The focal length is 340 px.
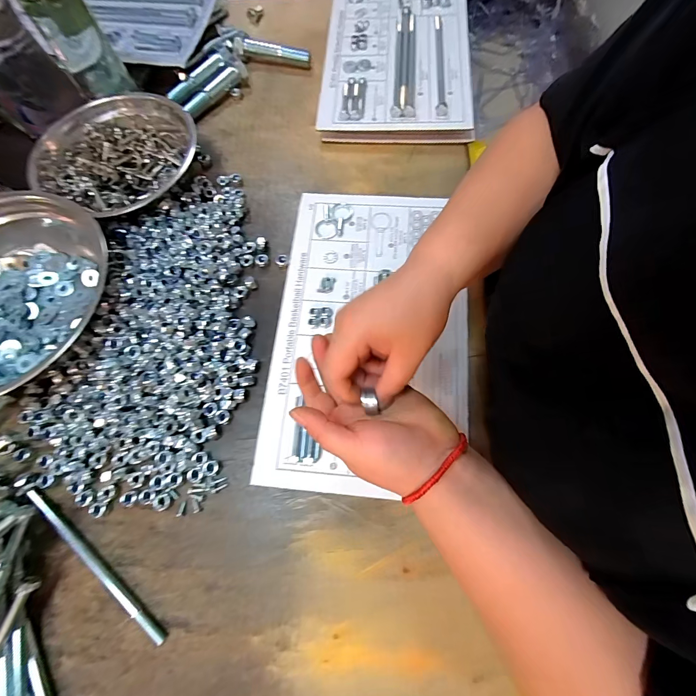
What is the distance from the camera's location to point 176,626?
323 mm

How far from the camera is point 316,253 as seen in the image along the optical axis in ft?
1.472

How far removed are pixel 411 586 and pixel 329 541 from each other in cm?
8.7

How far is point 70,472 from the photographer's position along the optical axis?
36.3 centimetres

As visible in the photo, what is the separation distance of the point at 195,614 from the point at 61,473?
20.6cm

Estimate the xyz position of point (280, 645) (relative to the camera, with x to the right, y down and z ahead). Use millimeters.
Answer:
(-62, 275, 314)

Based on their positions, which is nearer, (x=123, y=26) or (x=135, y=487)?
(x=135, y=487)

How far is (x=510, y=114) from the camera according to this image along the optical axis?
146.7 centimetres

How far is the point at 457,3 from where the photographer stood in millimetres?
585

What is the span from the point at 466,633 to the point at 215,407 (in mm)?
326

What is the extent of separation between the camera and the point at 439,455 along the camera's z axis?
23.8 centimetres

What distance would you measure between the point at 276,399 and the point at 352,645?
24.1 centimetres

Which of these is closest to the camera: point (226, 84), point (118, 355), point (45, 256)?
point (118, 355)

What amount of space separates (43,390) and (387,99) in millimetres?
607

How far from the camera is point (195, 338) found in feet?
1.269

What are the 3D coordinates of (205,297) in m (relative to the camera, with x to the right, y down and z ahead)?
(-0.170, -0.061, 0.404)

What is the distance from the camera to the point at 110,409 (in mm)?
363

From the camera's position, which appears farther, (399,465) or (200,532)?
(200,532)

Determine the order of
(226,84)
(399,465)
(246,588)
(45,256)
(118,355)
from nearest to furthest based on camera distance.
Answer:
(399,465)
(246,588)
(118,355)
(45,256)
(226,84)

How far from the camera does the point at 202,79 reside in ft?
1.826

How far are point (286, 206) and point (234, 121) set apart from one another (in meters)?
0.197

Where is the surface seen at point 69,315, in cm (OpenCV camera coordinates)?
(-34.9, -4.0, 42.5)

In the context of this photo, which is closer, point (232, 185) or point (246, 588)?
point (246, 588)
